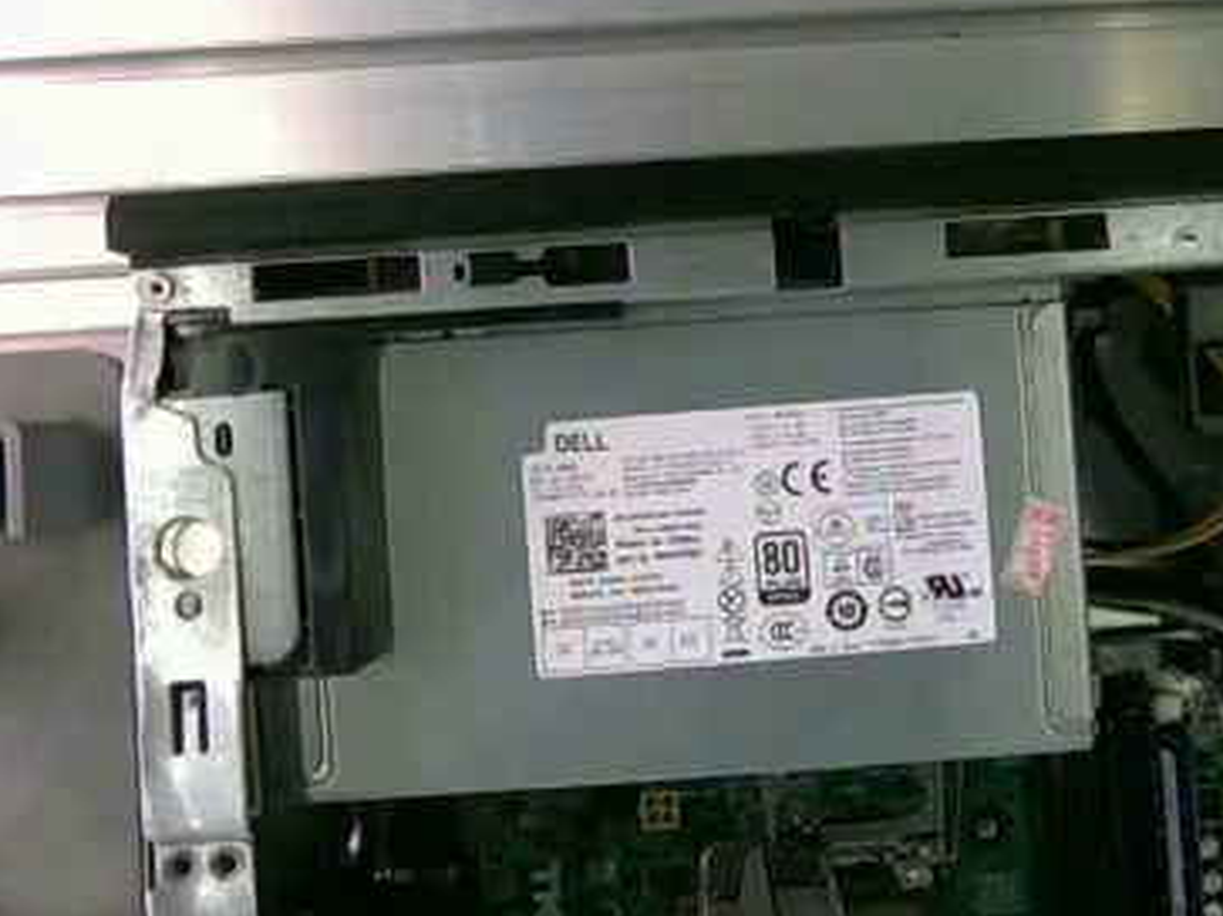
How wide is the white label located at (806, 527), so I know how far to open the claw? around 4.2cm
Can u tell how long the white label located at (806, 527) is around 7.6cm
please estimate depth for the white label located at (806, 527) around 22.4cm
